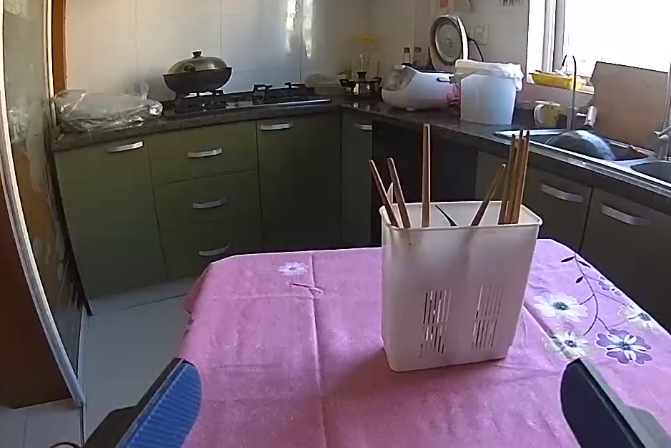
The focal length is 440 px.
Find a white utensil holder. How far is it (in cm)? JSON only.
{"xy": [453, 281], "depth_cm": 39.1}
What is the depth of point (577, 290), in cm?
58.6
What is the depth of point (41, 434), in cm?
101.2
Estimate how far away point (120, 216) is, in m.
1.588
